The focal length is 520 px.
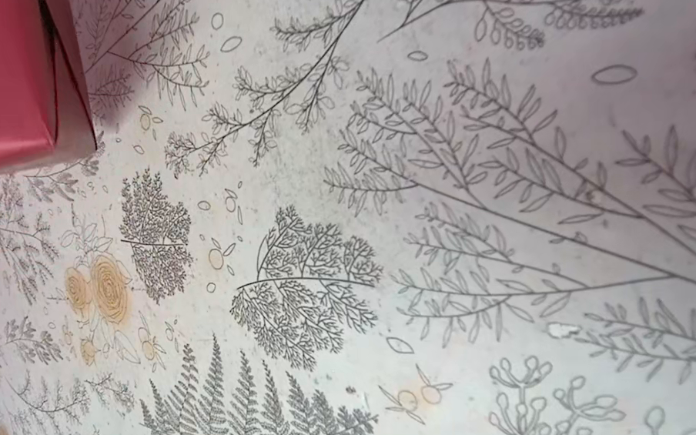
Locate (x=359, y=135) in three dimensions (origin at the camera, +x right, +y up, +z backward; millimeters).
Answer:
(1, 25, -177)

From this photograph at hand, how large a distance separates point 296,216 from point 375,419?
0.242ft

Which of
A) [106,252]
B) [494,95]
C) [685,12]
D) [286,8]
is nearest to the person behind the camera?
[685,12]

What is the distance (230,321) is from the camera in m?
0.223

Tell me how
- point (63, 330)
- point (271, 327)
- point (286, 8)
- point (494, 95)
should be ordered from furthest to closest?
1. point (63, 330)
2. point (271, 327)
3. point (286, 8)
4. point (494, 95)

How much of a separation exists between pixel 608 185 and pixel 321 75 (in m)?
0.087

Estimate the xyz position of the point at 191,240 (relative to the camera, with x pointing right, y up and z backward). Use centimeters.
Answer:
(-7.3, -1.0, -23.0)

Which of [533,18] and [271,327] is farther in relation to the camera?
[271,327]

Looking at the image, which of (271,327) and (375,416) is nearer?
(375,416)

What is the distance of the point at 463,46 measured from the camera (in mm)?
157

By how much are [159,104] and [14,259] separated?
0.220 metres

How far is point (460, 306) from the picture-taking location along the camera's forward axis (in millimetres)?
167

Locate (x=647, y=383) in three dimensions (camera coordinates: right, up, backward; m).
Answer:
(0.069, -0.038, -0.146)

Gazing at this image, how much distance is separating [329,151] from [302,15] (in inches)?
1.73

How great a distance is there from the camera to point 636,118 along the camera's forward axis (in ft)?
0.459

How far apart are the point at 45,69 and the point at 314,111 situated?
0.325 ft

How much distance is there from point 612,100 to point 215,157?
0.135 m

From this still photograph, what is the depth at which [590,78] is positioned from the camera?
0.470 feet

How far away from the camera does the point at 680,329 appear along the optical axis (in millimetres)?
141

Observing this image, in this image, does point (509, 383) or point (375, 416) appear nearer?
point (509, 383)

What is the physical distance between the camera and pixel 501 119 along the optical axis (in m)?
0.154

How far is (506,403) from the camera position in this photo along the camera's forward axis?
164mm

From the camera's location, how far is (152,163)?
0.238 metres
